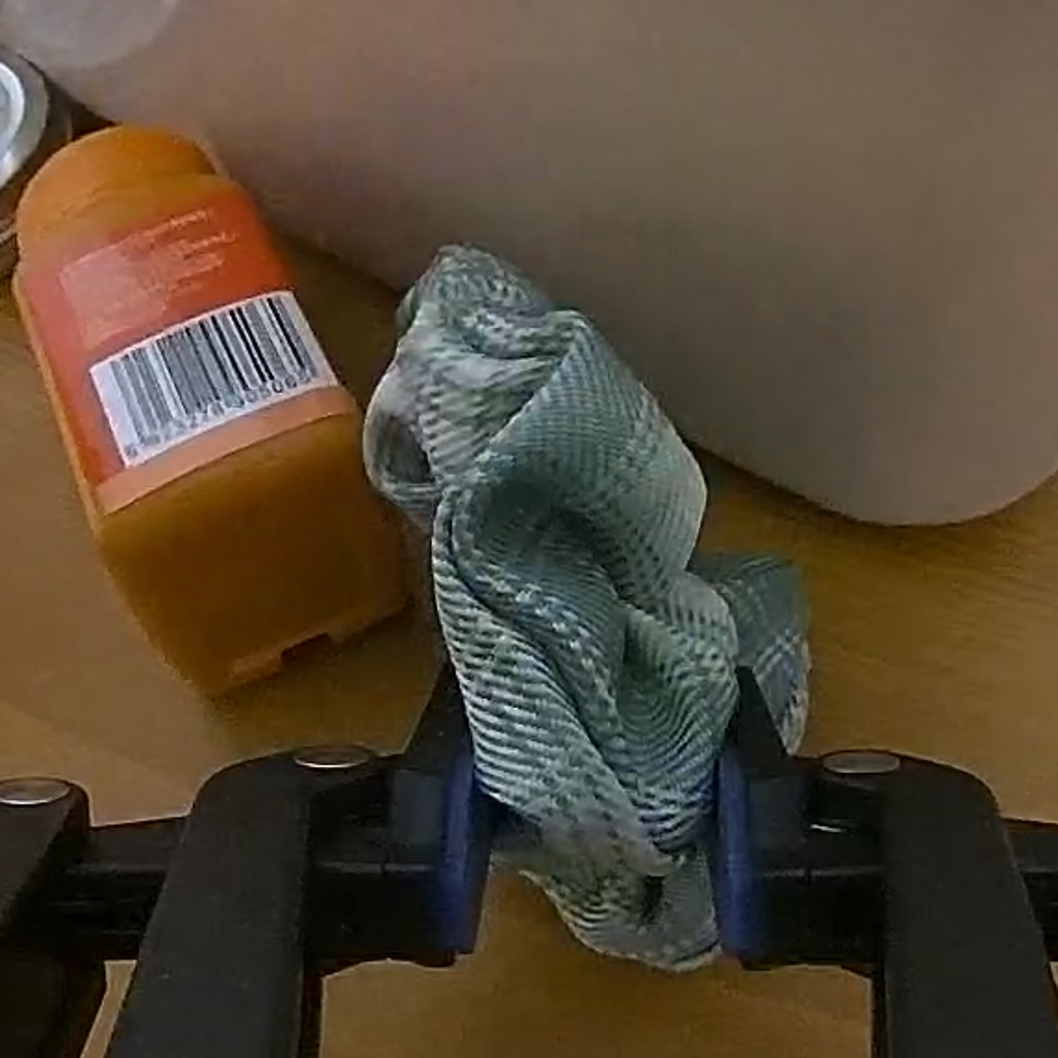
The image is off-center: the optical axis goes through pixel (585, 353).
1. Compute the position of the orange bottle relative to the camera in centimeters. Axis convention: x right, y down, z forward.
(-4.6, 0.6, 16.5)
